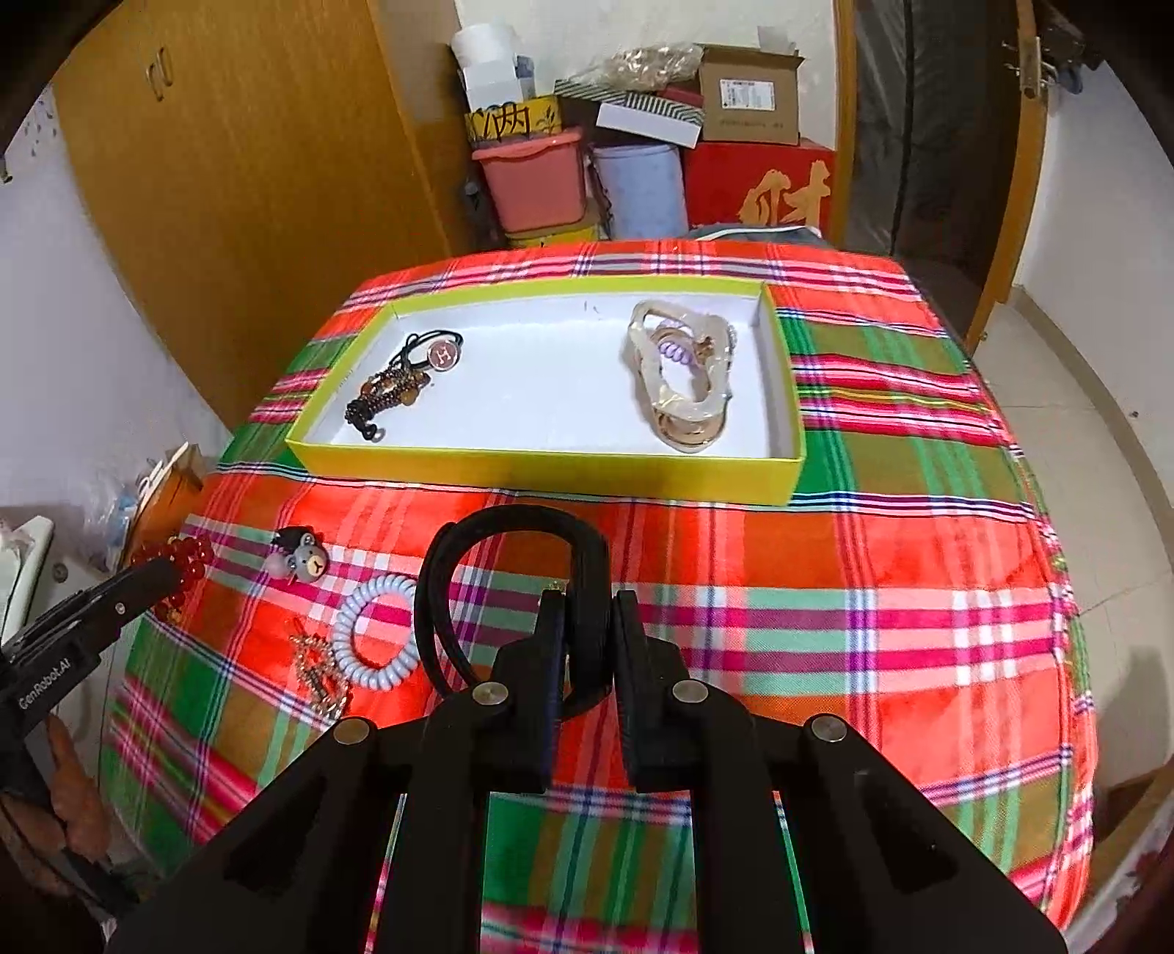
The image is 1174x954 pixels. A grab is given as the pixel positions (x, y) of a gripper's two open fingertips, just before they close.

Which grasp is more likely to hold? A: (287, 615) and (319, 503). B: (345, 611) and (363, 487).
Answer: A

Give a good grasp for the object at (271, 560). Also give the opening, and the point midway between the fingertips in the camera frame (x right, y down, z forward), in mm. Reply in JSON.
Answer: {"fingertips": [[284, 597], [307, 518]], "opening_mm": 51, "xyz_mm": [-160, 35, 213]}

